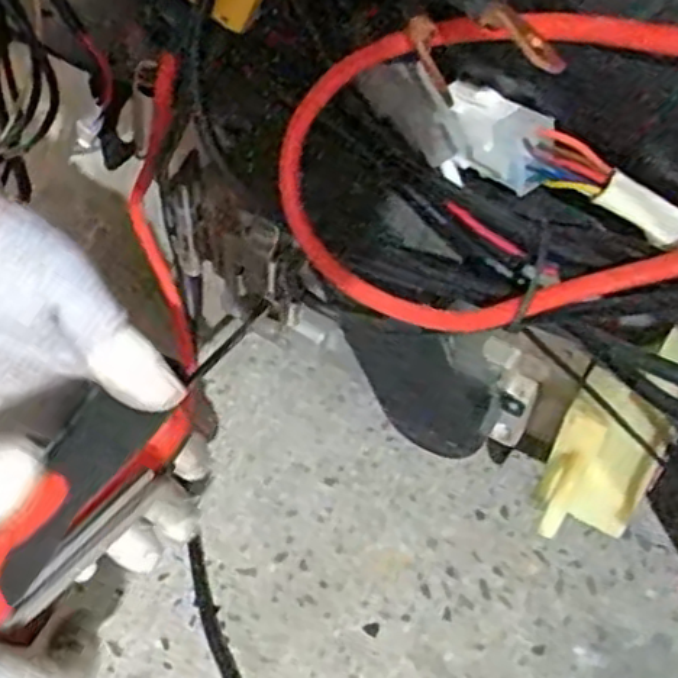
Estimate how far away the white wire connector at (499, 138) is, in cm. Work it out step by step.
Endpoints: (445, 119), (546, 168)
Physical size ≈ 3.0 cm
Size in the image = √((546 - 445)² + (168 - 119)²) = 112 px
Focal length ≈ 900 px
Distance from the camera = focal length × physical size / size in the image = 900 × 3.0 / 112 = 24.1 cm
